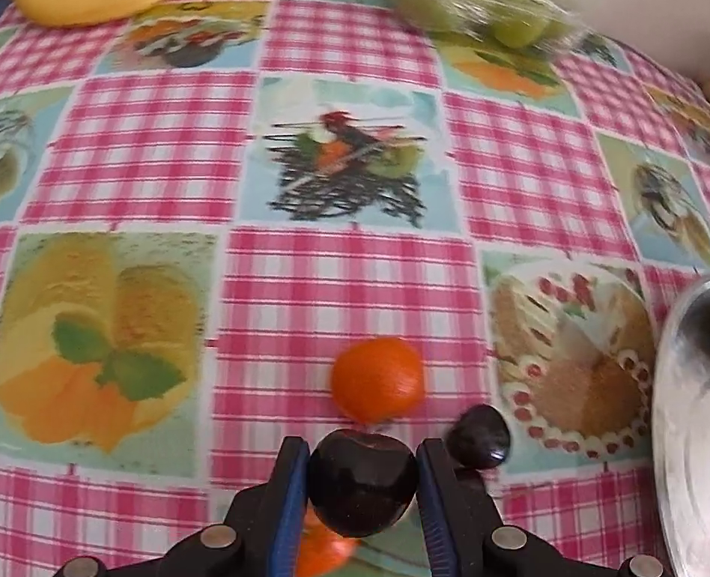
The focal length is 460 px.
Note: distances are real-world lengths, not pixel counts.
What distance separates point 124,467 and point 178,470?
2.3 centimetres

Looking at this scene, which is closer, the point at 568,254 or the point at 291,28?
the point at 568,254

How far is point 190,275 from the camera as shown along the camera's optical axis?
0.665ft

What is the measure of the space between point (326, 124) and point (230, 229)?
9.1cm

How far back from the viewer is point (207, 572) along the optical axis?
6.4 centimetres

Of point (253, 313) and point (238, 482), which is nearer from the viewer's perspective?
point (238, 482)

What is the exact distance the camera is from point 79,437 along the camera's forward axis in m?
0.16

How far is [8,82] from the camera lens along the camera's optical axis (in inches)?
9.89

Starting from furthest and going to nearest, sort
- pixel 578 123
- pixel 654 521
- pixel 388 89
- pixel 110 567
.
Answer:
pixel 578 123
pixel 388 89
pixel 654 521
pixel 110 567

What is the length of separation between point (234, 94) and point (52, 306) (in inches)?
6.42

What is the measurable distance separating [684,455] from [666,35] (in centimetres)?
48.3

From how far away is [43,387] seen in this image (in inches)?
6.56

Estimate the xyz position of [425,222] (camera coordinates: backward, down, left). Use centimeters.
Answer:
(-23.6, -3.5, -3.7)

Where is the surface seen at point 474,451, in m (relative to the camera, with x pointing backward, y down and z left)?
(-0.165, 0.062, -0.046)

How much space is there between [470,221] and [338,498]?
17.4 centimetres

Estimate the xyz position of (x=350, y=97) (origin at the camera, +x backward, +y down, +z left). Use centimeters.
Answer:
(-27.2, -12.0, 0.3)

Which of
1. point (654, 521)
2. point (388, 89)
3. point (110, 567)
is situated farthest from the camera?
point (388, 89)

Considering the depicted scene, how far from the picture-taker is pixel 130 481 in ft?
0.51

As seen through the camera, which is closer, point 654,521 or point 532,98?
point 654,521

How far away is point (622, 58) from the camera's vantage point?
394 millimetres

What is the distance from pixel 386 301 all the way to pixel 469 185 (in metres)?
0.09

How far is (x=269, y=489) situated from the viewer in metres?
0.09

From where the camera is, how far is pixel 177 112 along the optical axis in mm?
249
